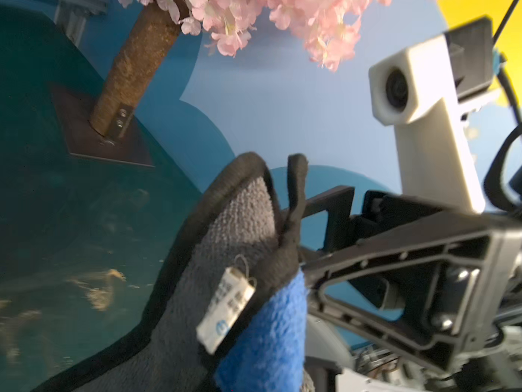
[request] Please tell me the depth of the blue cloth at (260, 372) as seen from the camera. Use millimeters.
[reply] 68
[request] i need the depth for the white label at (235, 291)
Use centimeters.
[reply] 7.3
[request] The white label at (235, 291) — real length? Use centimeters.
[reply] 2.5
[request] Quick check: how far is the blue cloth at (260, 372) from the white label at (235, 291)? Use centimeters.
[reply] 2.1
